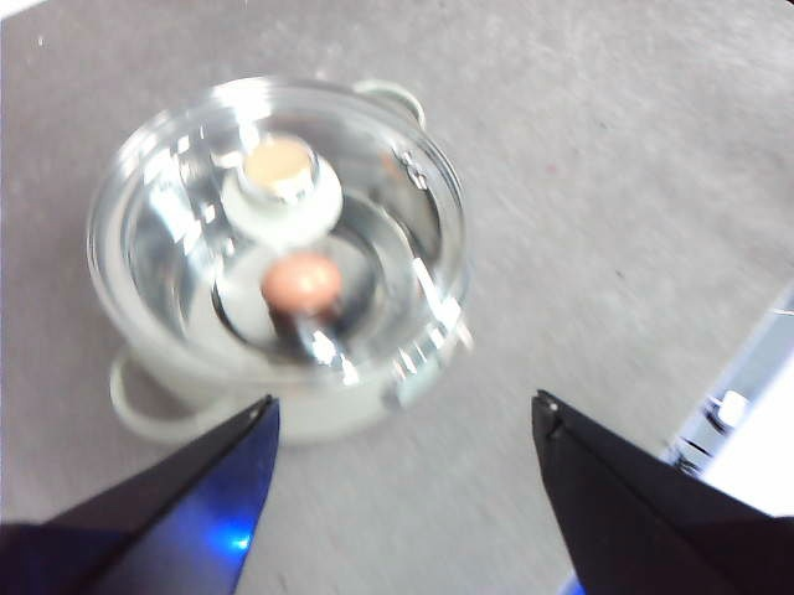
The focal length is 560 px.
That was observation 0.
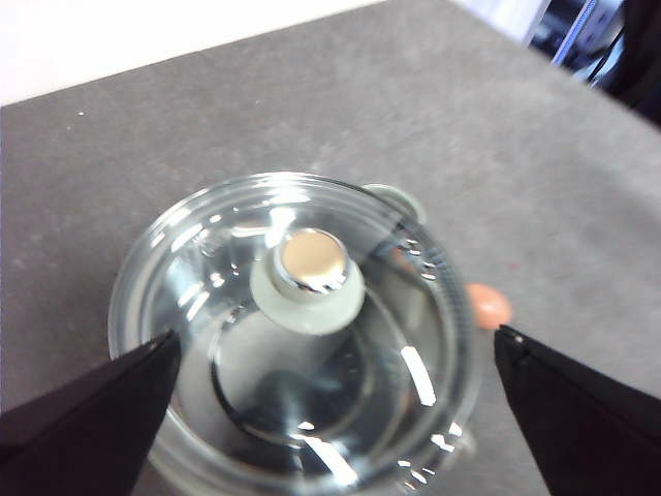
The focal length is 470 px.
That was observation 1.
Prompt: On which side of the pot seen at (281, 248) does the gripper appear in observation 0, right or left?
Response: right

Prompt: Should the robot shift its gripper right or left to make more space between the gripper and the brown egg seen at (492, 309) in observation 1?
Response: left

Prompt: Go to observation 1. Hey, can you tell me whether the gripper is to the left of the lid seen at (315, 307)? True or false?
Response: false

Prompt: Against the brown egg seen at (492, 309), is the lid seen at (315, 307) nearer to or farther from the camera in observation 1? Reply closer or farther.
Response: closer

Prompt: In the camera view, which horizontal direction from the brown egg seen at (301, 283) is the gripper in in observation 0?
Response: right

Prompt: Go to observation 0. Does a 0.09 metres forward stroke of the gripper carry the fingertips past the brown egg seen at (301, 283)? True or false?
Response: false

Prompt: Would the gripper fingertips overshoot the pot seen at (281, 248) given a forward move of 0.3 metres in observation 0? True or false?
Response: true

